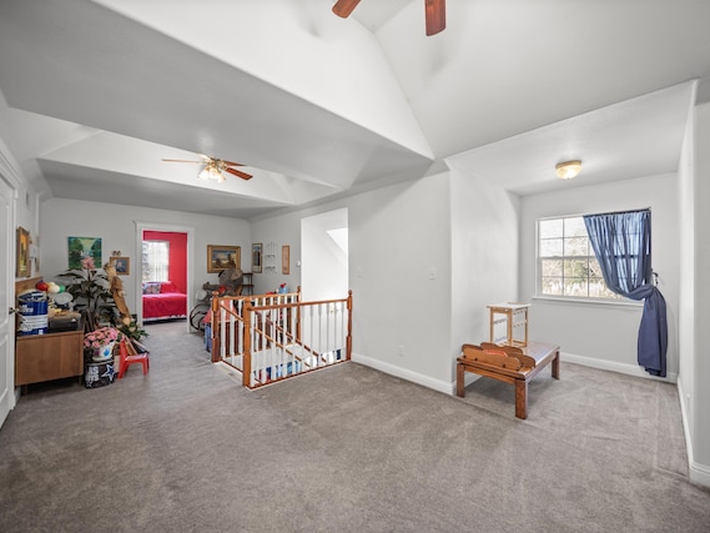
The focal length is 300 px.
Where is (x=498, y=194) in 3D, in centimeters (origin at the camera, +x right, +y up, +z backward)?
(193, 98, -419)

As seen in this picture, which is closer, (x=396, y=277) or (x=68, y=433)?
(x=68, y=433)

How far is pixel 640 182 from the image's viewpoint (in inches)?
151

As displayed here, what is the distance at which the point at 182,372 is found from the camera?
152 inches

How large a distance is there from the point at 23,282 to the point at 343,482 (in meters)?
4.27

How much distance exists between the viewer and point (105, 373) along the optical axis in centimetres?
338

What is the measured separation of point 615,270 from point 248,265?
6884mm

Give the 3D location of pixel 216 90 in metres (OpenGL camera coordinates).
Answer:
(-0.90, 1.14, -1.94)

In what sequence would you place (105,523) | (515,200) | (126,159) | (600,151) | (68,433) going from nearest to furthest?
(105,523) → (68,433) → (600,151) → (126,159) → (515,200)

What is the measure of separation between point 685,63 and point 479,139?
4.17 feet

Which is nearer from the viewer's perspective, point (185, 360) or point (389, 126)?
point (389, 126)

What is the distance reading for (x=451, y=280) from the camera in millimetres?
3290

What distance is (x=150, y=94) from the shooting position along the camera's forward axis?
1.98 m

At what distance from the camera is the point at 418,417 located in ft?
9.05

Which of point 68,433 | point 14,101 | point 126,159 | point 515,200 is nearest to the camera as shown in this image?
point 14,101

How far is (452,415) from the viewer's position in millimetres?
2818

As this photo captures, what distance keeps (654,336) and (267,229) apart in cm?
655

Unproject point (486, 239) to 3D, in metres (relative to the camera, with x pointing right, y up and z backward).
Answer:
(1.65, 0.35, -3.91)

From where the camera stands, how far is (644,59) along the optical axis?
1965 mm

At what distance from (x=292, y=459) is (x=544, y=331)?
13.5 feet

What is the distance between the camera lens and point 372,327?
4117 mm

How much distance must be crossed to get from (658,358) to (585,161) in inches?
94.3

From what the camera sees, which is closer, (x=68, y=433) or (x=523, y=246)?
(x=68, y=433)
